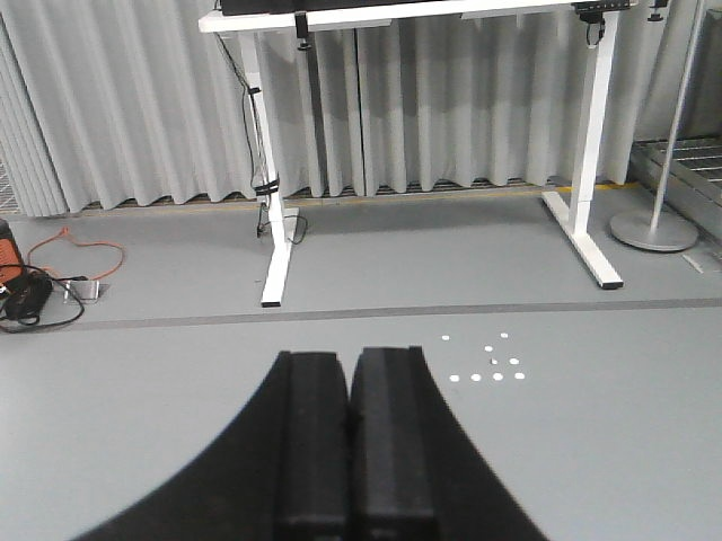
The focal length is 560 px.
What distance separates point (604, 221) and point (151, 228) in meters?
1.741

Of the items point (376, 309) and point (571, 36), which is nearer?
point (376, 309)

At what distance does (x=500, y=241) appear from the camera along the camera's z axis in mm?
1968

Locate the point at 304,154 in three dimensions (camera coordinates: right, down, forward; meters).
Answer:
(-0.184, -0.381, 2.307)

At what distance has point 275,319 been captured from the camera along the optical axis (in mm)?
1658

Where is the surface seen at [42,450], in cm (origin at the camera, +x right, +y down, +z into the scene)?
(-69.7, 46.5, 127.6)

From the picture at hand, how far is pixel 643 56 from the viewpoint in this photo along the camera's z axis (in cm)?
203.3

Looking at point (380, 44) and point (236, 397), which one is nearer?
point (236, 397)

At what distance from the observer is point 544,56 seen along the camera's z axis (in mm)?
2060

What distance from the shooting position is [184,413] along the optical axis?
1.345 meters

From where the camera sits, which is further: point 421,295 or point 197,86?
point 197,86

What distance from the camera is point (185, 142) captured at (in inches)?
91.89

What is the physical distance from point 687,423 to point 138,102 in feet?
6.949

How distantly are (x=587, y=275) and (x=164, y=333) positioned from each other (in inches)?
51.16

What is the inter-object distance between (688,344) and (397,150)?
1.229 m

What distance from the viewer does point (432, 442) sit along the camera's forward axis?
0.313ft

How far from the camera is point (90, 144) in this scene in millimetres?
2293

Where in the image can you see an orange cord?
(65, 233)
